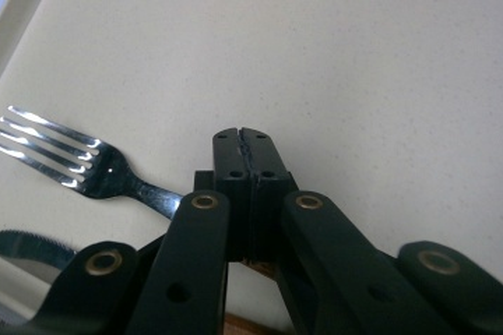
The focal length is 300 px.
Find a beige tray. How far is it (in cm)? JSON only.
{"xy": [375, 84], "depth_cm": 10.4}
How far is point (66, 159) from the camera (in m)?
0.137
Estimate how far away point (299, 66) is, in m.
0.115
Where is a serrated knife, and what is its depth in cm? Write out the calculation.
Pixel: (32, 251)
Opposite edges: (17, 264), (33, 233)
Size in pixels = √((33 − 17)² + (264 − 233)²) = 35 px
Physical size ≈ 1.4 cm
Distance from the camera = focal length × physical size ÷ size in pixels = 300 × 1.4 ÷ 35 = 12.0 cm
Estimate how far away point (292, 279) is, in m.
0.076
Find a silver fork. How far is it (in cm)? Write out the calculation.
Pixel: (105, 179)
Opposite edges: (75, 191), (98, 140)
Size in pixels = √((98 − 75)² + (191 − 140)²) = 56 px
Physical size ≈ 2.4 cm
Distance from the camera = focal length × physical size ÷ size in pixels = 300 × 2.4 ÷ 56 = 12.9 cm
